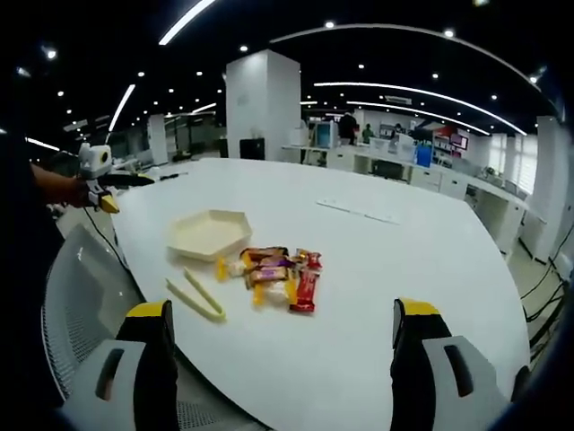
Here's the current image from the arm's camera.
**Which is the closer of the two, the surface at 230,191 or the surface at 134,296?
1. the surface at 134,296
2. the surface at 230,191**
1. the surface at 134,296

**Please estimate how far the surface at 230,191 lies from the surface at 369,213.
1. 290mm
2. 564mm**
2. 564mm

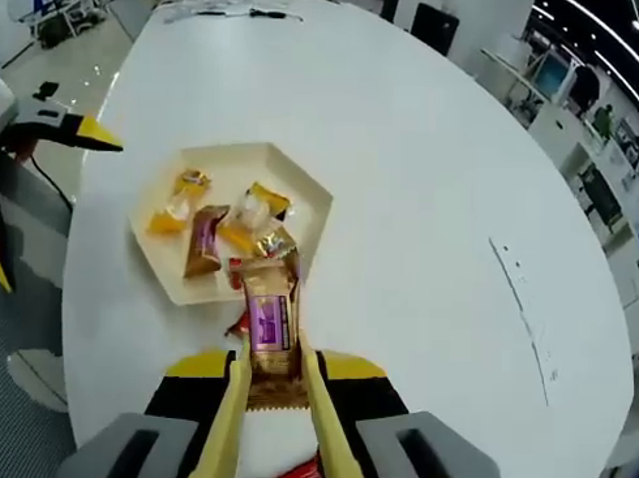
**Which is the closer of the two, the surface at 142,206 or the surface at 373,166?
1. the surface at 142,206
2. the surface at 373,166**
1. the surface at 142,206

**Please estimate how far the surface at 329,201 lies from the surface at 277,128.
1. 70mm
2. 112mm
3. 181mm**
3. 181mm

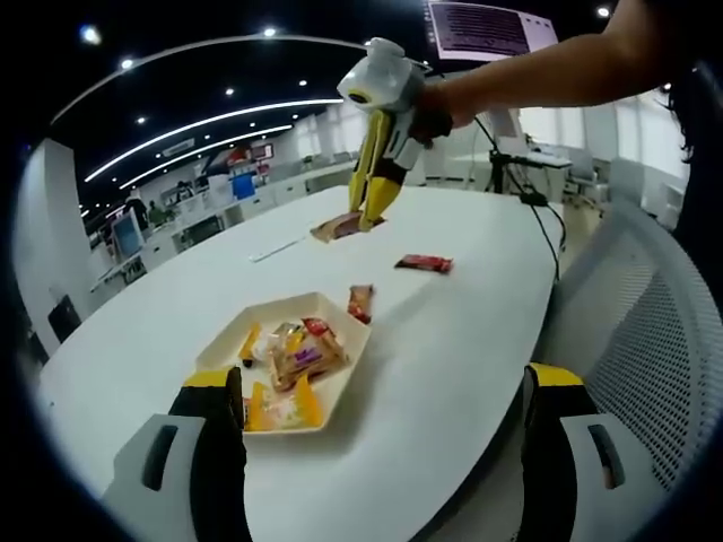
**Which is the closer of the two, the surface at 393,150 or the surface at 416,224?
1. the surface at 393,150
2. the surface at 416,224**
1. the surface at 393,150

**Please estimate how far the surface at 322,420 lies from the surface at 292,184.
1. 3979mm
2. 1847mm
3. 1258mm
4. 2711mm**
4. 2711mm

